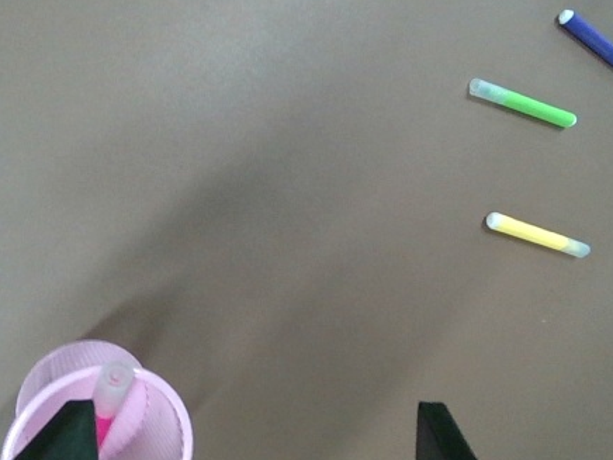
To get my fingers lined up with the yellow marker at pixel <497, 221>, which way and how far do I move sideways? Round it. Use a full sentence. The left-right offset of the yellow marker at pixel <497, 221> with respect to the end effector is 20 cm to the right.
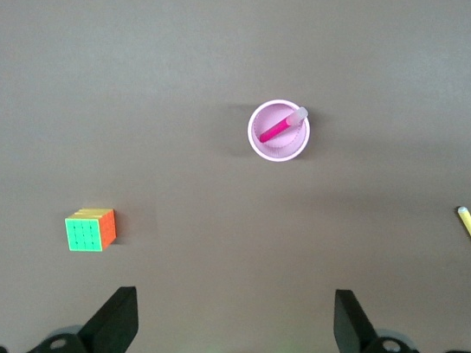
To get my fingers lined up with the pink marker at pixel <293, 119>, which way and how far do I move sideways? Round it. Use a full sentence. The left-right offset of the pink marker at pixel <293, 119> with respect to the end effector is 6 cm to the right.
